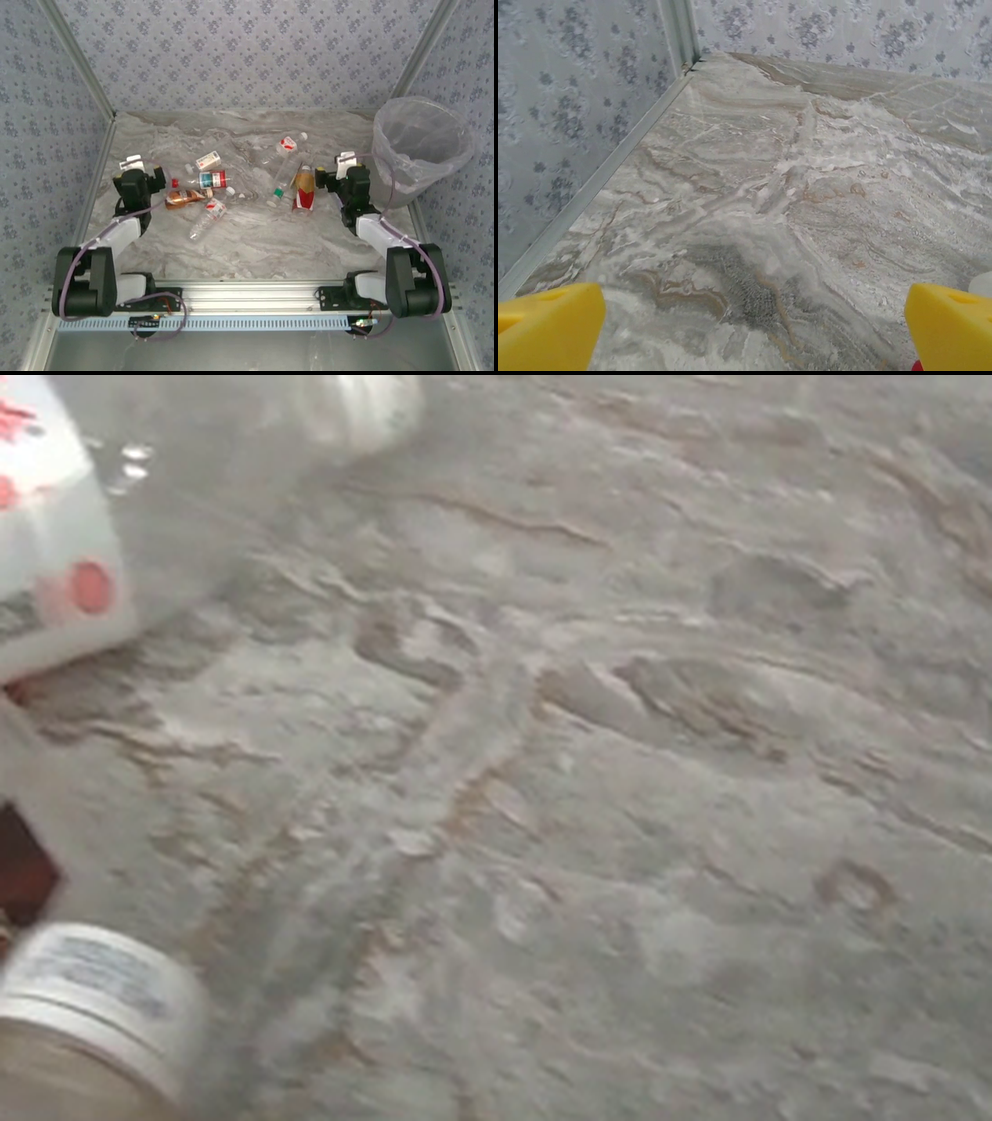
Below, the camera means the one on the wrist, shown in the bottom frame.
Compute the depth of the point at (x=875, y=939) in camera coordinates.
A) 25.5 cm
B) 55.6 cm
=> A
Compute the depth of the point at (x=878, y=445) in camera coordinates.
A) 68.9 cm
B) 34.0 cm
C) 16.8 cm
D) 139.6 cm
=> B
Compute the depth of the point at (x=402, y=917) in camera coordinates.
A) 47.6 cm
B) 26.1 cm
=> B
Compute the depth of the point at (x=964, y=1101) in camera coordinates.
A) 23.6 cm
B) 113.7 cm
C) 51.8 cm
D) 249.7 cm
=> A
